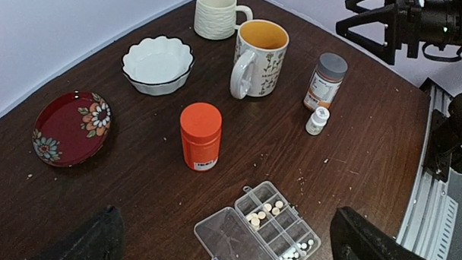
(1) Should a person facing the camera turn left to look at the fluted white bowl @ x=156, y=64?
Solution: no
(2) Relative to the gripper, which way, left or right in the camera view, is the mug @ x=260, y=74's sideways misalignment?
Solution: right
